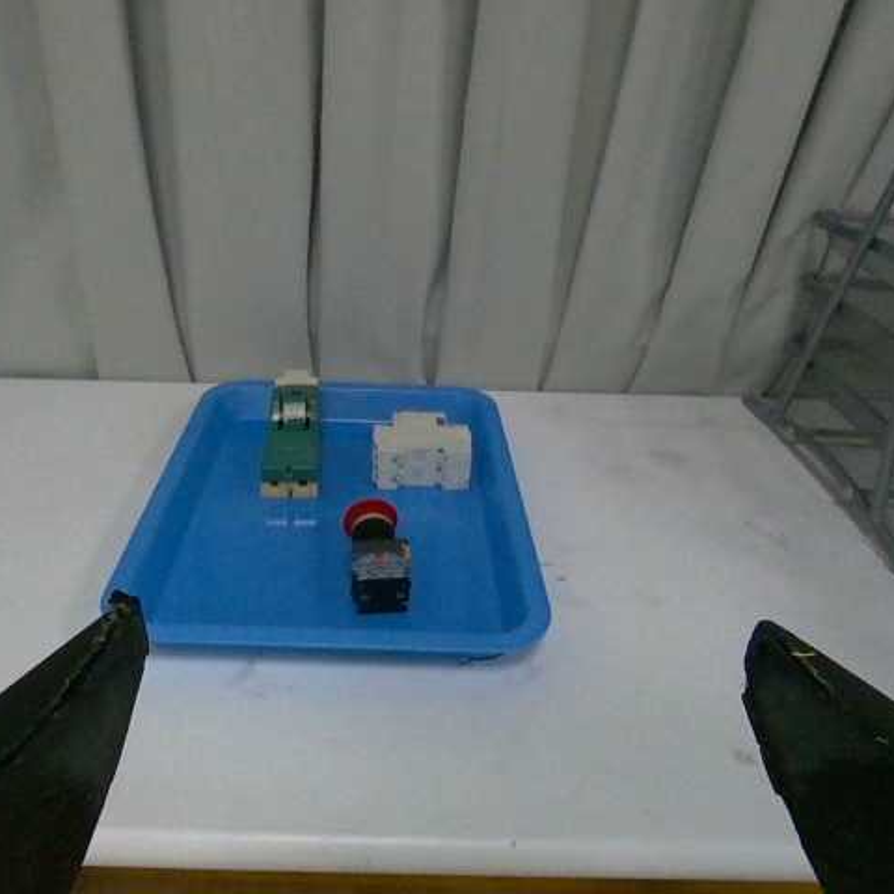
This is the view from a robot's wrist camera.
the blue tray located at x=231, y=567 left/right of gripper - left
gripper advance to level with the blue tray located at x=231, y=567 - 32.5cm
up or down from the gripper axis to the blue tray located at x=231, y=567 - down
